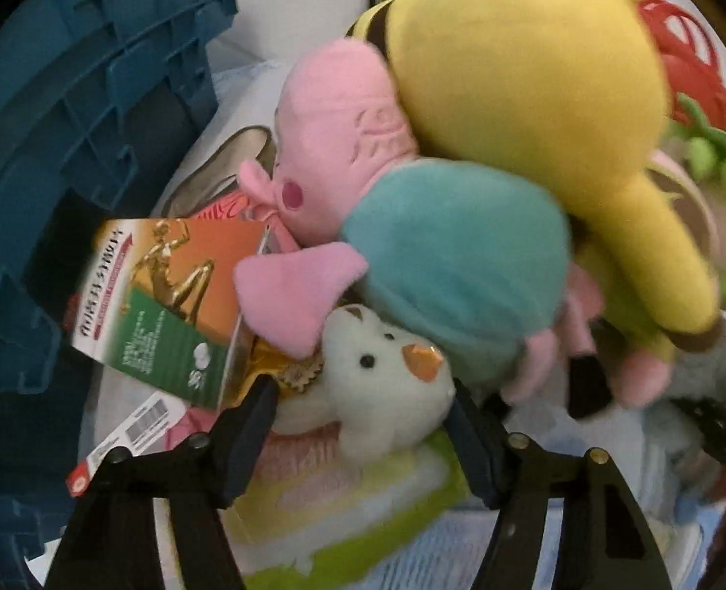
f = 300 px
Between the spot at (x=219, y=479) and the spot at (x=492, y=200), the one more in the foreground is the spot at (x=219, y=479).
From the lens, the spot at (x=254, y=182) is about 138 millimetres away.
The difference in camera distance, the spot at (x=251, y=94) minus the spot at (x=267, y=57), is -64 millimetres.
